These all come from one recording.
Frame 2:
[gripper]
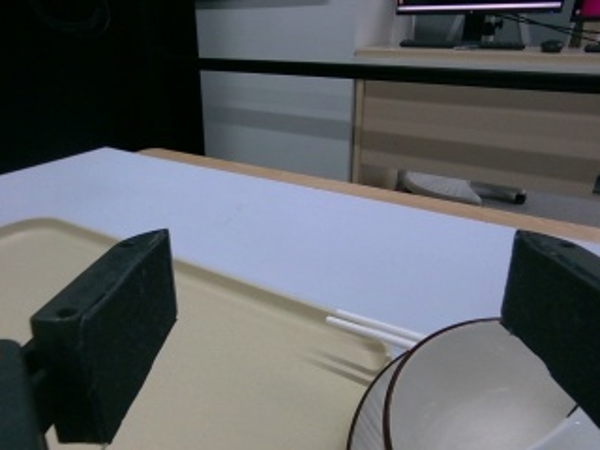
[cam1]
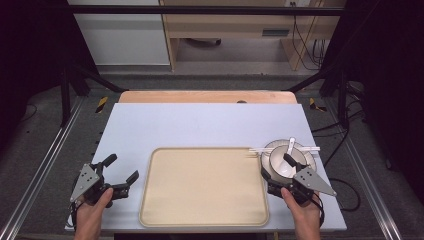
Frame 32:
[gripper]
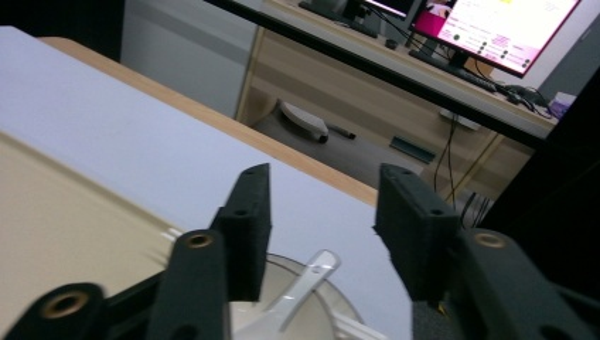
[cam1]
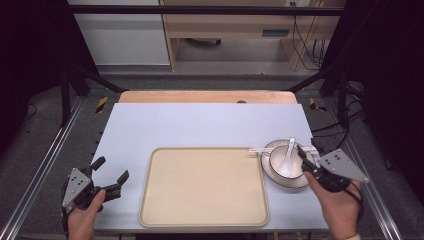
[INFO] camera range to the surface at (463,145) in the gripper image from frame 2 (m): 1.35
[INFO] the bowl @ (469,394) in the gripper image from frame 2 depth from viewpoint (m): 0.16
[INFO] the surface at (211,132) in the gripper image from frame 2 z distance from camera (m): 1.85
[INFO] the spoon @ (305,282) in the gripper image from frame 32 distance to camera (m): 0.23
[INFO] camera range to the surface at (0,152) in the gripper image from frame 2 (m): 1.02
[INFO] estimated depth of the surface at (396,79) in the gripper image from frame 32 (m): 1.04
